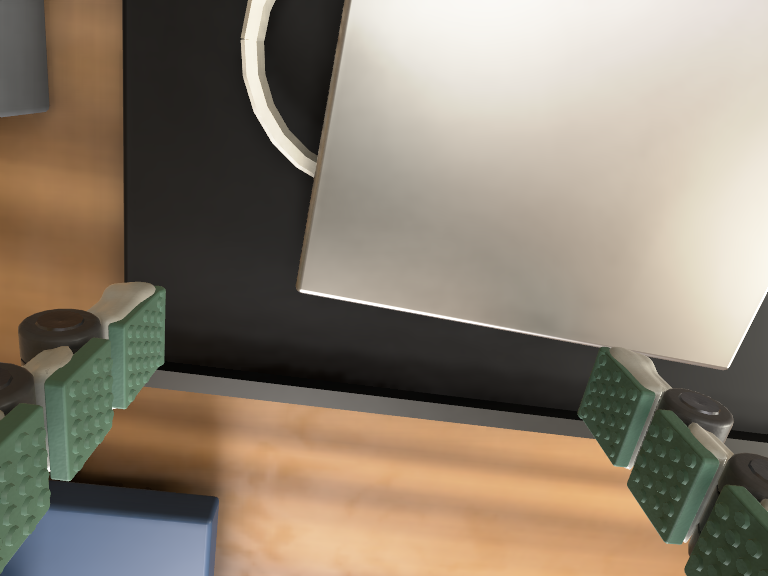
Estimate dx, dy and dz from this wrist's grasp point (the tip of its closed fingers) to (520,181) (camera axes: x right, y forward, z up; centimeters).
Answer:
(3.7, -0.1, 4.7)

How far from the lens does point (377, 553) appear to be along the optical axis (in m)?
0.238

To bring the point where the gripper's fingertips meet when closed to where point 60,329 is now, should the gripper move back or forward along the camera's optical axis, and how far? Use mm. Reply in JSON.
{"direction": "back", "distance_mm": 40}

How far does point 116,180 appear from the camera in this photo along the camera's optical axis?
0.175 metres

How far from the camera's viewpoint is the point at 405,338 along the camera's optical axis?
0.612 feet

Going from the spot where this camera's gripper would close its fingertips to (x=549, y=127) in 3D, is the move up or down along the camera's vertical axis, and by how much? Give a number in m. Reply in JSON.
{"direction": "up", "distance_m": 0.060}

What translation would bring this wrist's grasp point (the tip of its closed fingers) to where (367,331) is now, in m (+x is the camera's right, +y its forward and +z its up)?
(-0.006, 0.036, 0.003)

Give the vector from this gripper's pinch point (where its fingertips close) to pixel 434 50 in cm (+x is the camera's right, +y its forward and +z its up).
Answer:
(1.3, -1.4, 7.7)

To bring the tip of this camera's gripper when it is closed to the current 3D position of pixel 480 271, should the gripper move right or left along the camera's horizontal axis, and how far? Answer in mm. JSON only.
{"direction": "right", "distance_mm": 28}

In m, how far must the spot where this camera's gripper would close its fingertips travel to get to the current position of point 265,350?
0.055

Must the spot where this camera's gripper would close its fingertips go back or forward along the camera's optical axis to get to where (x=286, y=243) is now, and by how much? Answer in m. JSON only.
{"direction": "forward", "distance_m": 0.024}

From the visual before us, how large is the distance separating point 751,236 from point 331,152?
0.122 meters

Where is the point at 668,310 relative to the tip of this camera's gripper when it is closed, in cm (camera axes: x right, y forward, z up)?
(8.6, 1.6, 1.1)

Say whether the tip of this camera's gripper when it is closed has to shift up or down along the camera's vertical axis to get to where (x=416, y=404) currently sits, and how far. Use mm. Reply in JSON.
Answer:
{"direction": "down", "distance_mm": 23}

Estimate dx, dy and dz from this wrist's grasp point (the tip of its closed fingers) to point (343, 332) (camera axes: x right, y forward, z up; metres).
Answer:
(-0.014, 0.036, 0.003)

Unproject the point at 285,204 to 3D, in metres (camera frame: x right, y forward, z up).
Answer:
(-0.030, 0.168, 0.026)

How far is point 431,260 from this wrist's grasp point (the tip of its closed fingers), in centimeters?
3.0

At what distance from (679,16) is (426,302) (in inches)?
3.83

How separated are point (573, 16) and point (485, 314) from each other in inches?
3.22

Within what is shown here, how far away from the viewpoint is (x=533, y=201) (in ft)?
0.493
